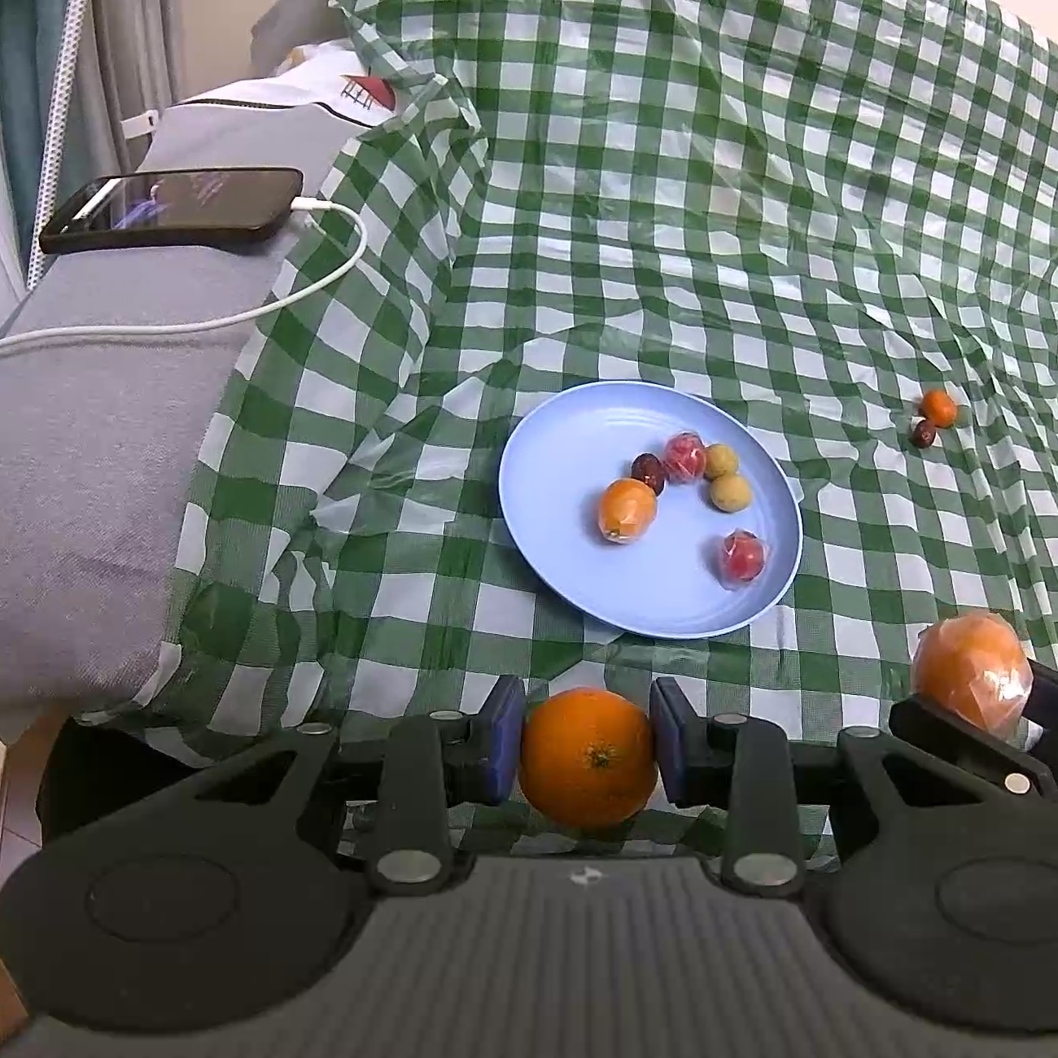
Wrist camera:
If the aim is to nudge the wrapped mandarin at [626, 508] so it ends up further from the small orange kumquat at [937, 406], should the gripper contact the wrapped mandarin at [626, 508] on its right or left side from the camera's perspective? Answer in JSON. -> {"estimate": "right"}
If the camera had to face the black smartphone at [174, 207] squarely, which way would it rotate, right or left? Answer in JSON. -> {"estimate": "left"}
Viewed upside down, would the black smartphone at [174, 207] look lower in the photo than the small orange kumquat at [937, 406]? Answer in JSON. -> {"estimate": "yes"}
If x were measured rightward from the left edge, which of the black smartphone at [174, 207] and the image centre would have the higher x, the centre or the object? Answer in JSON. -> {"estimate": "the centre"}
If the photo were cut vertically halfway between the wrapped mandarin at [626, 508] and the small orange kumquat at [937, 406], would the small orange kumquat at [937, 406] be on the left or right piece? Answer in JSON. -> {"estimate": "right"}
